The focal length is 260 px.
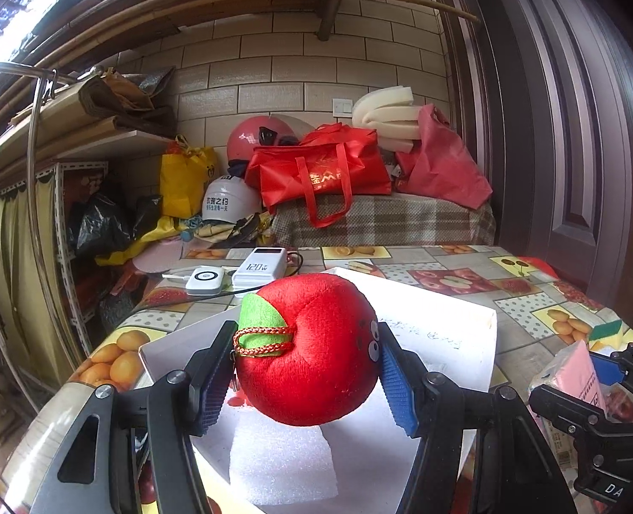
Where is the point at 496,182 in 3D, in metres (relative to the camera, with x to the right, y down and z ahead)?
(0.641, -0.267, 0.746)

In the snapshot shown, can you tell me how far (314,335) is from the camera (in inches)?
3.53

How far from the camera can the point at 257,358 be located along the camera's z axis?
0.293 feet

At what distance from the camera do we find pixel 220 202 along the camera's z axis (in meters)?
0.78

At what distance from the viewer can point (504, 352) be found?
0.24 meters

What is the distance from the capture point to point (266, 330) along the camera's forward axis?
0.09 metres

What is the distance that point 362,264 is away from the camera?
54.0 centimetres

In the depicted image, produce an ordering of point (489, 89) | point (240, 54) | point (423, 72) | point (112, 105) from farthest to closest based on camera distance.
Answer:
point (423, 72)
point (240, 54)
point (489, 89)
point (112, 105)

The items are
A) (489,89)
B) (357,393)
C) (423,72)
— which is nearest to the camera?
(357,393)

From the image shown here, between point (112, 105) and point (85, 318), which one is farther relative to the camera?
point (85, 318)

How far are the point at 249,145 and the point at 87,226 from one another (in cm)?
61.8

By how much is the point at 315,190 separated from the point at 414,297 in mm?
442

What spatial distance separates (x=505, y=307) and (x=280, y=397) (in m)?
0.41

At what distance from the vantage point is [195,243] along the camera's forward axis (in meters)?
0.72

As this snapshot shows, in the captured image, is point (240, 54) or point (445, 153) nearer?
point (445, 153)

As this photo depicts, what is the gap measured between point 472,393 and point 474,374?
19.5 centimetres

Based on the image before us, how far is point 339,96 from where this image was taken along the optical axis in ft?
3.06

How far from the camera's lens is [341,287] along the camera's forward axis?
0.341 ft

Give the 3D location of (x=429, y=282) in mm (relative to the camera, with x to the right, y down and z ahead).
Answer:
(204, 45, 440)

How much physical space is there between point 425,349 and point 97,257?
108.5cm

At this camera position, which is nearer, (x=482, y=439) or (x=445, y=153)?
(x=482, y=439)

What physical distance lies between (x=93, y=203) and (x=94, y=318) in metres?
0.44

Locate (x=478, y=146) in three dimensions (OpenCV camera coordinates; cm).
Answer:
(61.2, -41.7, 78.2)
